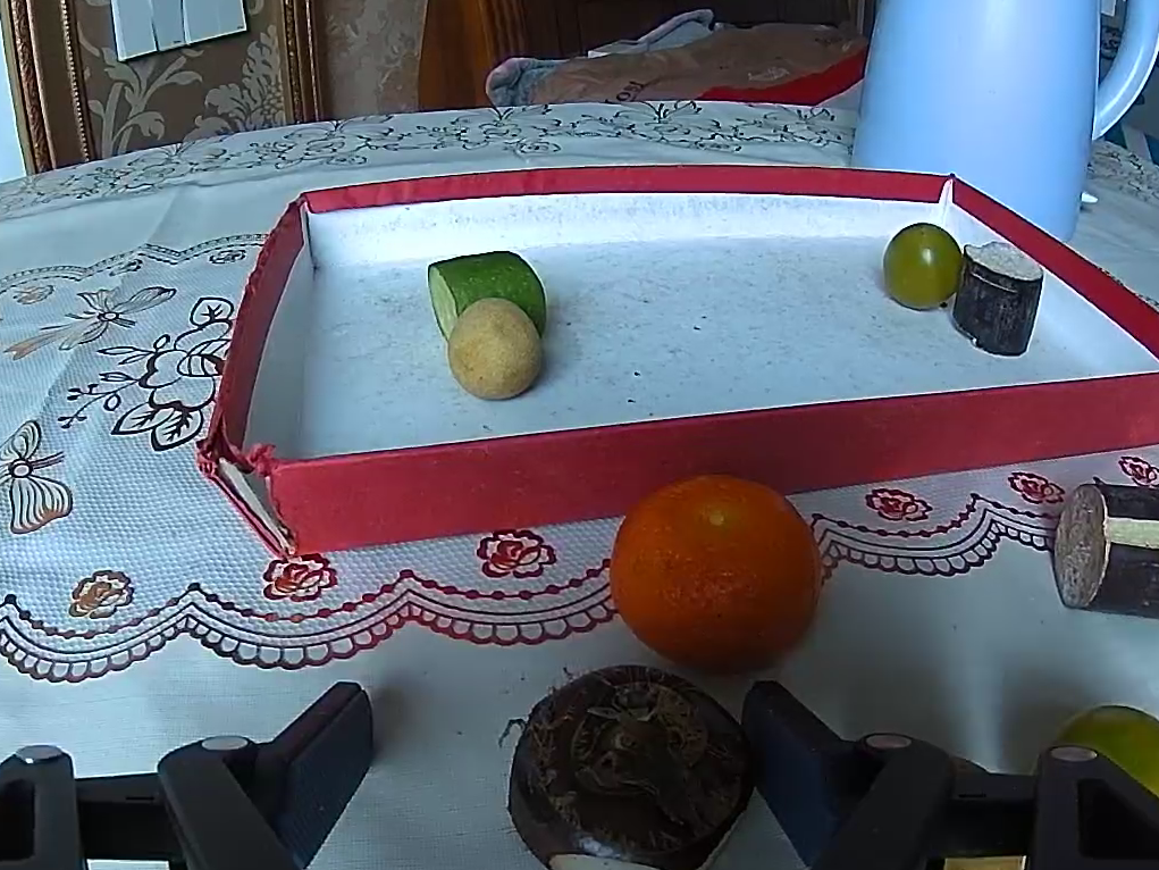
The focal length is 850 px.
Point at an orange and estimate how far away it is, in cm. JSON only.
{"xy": [714, 563], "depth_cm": 16.4}
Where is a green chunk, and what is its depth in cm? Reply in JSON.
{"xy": [462, 282], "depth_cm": 26.2}
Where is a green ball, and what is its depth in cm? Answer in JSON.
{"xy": [922, 261], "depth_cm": 29.9}
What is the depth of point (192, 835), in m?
0.07
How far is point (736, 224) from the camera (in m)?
0.36
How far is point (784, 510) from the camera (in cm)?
17.3
